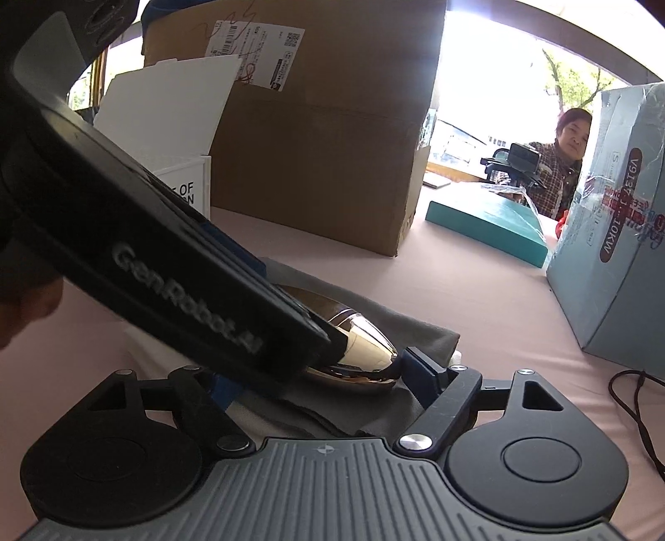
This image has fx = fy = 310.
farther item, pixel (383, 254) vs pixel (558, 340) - pixel (383, 254)
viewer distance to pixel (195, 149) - 23.2 cm
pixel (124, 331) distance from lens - 18.2 cm
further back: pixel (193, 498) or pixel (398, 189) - pixel (398, 189)
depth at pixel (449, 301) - 27.3 cm
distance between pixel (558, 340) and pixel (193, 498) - 32.3 cm
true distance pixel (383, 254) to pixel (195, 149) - 22.0 cm
